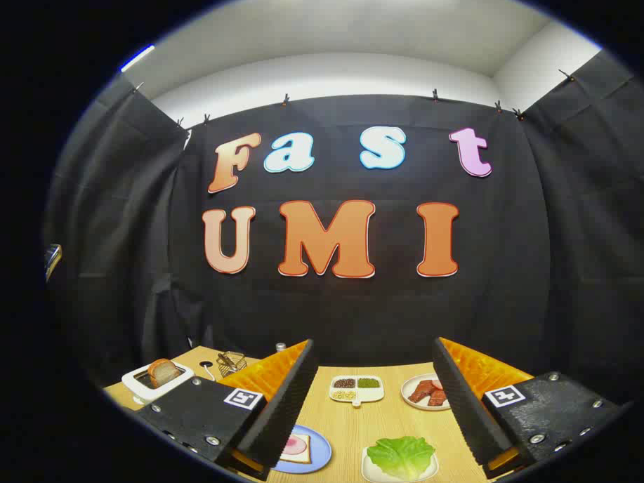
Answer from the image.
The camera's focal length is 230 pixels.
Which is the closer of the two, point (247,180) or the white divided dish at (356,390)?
white divided dish at (356,390)

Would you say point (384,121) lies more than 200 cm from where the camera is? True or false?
False

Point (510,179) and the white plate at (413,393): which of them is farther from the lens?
point (510,179)

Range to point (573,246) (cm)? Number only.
47.0

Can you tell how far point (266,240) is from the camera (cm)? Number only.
90.2

